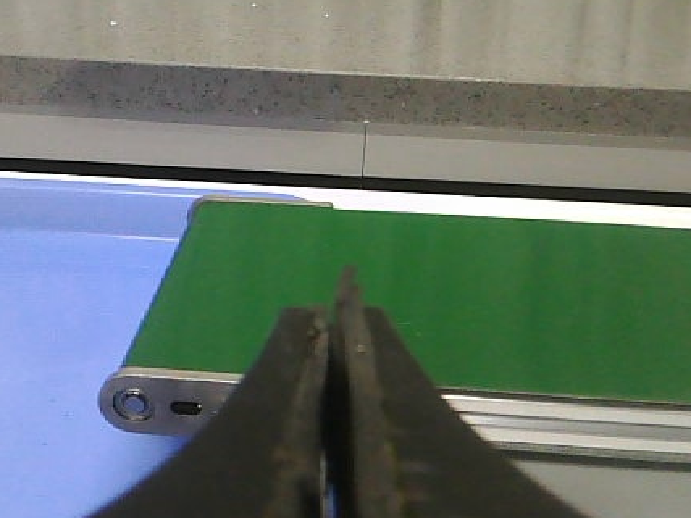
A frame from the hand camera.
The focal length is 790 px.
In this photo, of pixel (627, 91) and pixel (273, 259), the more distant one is pixel (627, 91).
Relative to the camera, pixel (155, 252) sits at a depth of 0.52 metres.
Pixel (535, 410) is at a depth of 0.31 metres.
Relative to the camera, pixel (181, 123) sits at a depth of 0.61 metres.
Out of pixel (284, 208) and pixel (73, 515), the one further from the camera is pixel (284, 208).
